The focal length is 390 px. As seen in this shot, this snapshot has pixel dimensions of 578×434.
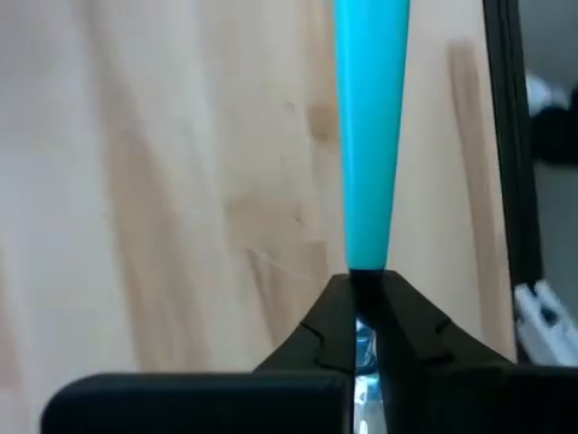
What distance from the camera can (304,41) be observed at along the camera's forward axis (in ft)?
0.577

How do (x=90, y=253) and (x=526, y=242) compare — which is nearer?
(x=90, y=253)

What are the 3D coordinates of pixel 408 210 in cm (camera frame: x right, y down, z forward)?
(5.8, -0.3, 18.6)

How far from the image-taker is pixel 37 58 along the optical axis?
0.533ft

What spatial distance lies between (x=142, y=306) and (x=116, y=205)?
4.4 centimetres

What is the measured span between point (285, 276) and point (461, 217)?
93 millimetres

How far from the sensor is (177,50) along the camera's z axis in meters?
0.169

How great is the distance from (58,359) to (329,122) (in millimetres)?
153

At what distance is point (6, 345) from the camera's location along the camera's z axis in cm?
16.5

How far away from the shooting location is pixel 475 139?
189 millimetres

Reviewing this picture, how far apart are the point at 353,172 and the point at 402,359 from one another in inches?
1.62

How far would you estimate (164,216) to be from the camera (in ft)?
0.560

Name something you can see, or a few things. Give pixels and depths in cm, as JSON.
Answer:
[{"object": "teal handle", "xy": [370, 133], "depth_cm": 8.4}]

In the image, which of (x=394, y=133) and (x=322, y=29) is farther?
(x=322, y=29)

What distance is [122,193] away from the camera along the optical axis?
168 millimetres

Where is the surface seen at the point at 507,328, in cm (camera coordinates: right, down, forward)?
(11.5, 5.9, 19.6)

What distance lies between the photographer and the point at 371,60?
78mm
